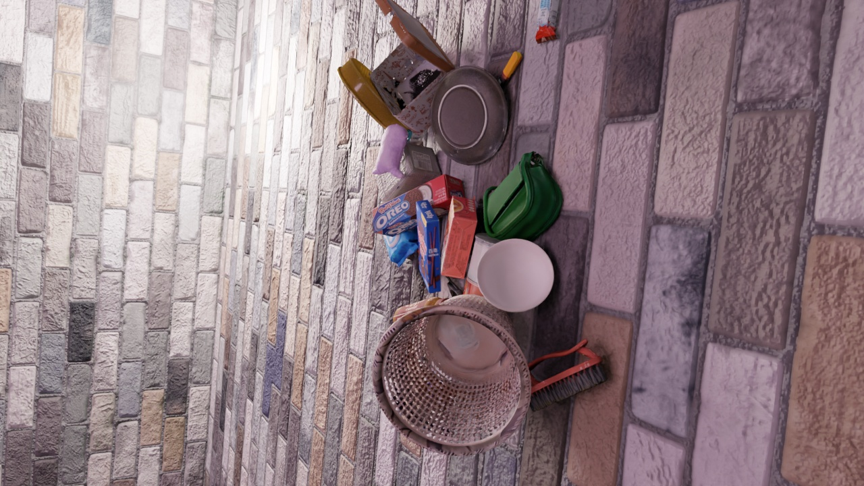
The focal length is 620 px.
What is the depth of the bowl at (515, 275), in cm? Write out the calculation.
Endpoints: (477, 275), (554, 275)
Physical size ≈ 12.2 cm
Size in the image = 554 − 477 = 77 px
Depth = focal length × physical size / size in the image = 620 × 12.2 / 77 = 98.2 cm
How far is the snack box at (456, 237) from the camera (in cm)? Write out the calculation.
Endpoints: (466, 198), (451, 278)
Physical size ≈ 14.4 cm
Size in the image = √((466 − 451)² + (278 − 198)²) = 81 px
Depth = focal length × physical size / size in the image = 620 × 14.4 / 81 = 110.2 cm
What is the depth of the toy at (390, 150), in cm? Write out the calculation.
Endpoints: (395, 123), (388, 173)
Physical size ≈ 9.9 cm
Size in the image = √((395 − 388)² + (173 − 123)²) = 50 px
Depth = focal length × physical size / size in the image = 620 × 9.9 / 50 = 122.8 cm
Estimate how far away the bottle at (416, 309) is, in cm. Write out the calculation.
Endpoints: (392, 315), (446, 299)
Physical size ≈ 11.2 cm
Size in the image = √((446 − 392)² + (315 − 299)²) = 56 px
Depth = focal length × physical size / size in the image = 620 × 11.2 / 56 = 124.0 cm
